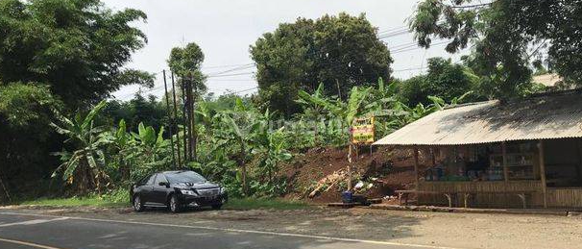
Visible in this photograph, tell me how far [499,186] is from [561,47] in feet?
13.9

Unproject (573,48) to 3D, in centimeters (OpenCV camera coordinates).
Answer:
(761, -204, 1454)

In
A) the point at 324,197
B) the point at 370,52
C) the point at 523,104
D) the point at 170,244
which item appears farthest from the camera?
the point at 370,52

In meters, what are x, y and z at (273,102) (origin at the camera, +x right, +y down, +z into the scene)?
(-1.39, -1.73, 42.91)

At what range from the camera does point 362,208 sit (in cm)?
1830

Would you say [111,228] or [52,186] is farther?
[52,186]

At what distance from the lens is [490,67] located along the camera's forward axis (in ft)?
50.9

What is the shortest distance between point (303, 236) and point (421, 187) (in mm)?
7573

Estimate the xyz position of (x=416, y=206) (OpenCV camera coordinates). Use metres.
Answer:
(4.02, 2.61, 17.41)

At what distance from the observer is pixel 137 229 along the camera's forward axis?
1402cm

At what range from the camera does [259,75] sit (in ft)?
149

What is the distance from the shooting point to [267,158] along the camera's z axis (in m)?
22.7

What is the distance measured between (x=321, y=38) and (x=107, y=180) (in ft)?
83.9

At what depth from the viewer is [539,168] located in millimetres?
15682

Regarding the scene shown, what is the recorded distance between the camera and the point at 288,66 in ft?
147

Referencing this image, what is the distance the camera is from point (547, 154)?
16816 mm

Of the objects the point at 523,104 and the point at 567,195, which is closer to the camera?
the point at 567,195

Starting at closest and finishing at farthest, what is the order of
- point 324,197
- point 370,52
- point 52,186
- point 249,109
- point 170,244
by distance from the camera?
point 170,244
point 324,197
point 249,109
point 52,186
point 370,52

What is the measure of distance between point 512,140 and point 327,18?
37.7 metres

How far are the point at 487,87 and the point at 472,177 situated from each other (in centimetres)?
284

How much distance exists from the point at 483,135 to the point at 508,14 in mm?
3376

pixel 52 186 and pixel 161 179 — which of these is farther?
pixel 52 186

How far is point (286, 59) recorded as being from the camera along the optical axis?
4468 cm
